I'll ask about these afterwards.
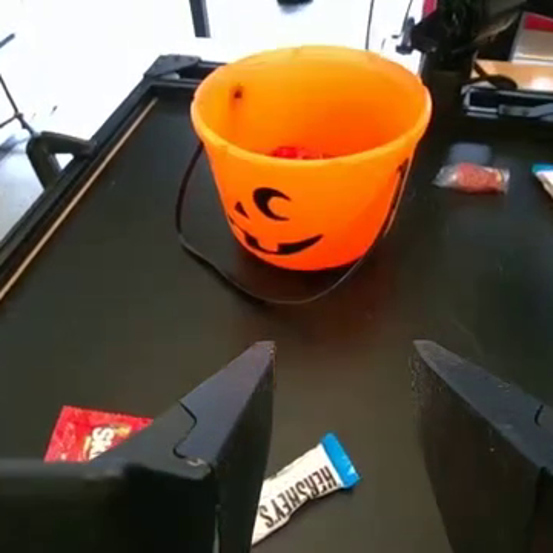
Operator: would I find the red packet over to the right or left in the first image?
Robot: left
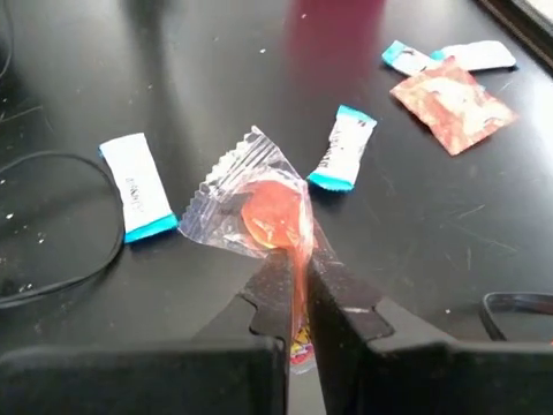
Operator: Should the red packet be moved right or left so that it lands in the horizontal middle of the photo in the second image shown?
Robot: left
